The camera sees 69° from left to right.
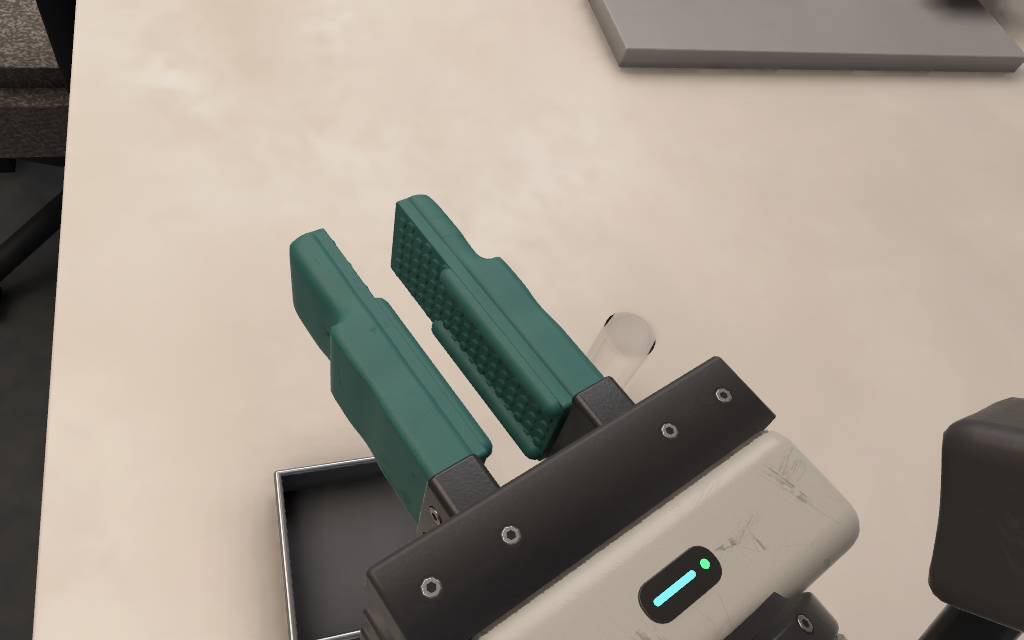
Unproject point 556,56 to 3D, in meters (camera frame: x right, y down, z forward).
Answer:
(0.041, -0.241, 0.679)

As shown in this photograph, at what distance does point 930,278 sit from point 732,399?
0.550 meters

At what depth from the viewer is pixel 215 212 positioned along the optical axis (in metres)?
0.504

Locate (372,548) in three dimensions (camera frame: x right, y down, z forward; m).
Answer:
(-0.075, 0.123, 0.398)

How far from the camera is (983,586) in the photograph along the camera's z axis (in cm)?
8.8

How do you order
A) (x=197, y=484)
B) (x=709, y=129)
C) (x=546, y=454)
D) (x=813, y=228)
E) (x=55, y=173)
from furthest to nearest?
(x=55, y=173) → (x=709, y=129) → (x=813, y=228) → (x=197, y=484) → (x=546, y=454)

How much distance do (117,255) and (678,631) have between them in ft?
1.471

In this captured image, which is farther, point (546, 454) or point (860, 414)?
point (860, 414)

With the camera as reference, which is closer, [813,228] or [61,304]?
[61,304]

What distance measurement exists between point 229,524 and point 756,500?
325mm

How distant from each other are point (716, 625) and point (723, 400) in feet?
0.165

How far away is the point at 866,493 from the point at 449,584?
445mm

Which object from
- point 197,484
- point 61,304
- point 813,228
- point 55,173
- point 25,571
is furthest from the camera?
point 55,173

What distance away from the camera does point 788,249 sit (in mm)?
606

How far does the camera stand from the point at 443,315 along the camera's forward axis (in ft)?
0.672

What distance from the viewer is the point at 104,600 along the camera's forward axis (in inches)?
14.38

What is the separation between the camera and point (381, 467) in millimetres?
181

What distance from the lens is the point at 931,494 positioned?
1.659ft

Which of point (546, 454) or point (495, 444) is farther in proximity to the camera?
point (495, 444)

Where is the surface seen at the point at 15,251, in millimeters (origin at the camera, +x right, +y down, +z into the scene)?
(-785, -108, 1172)

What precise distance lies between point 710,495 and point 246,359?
1.184 feet

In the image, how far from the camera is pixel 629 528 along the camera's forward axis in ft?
0.481

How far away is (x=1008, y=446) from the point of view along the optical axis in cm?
8.5
